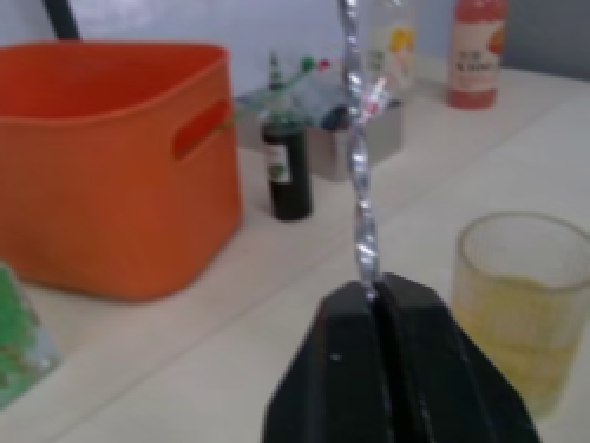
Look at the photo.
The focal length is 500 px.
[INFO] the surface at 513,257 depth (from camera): 0.262 m.
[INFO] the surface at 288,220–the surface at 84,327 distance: 0.187 m.
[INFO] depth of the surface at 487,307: 0.223 m.
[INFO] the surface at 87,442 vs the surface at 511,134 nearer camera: The surface at 87,442.
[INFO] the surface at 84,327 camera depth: 0.367 m.
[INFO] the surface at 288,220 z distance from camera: 0.452 m.
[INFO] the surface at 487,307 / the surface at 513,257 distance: 0.053 m.
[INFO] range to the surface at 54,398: 0.316 m.
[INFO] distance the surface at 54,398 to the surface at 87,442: 0.047 m.
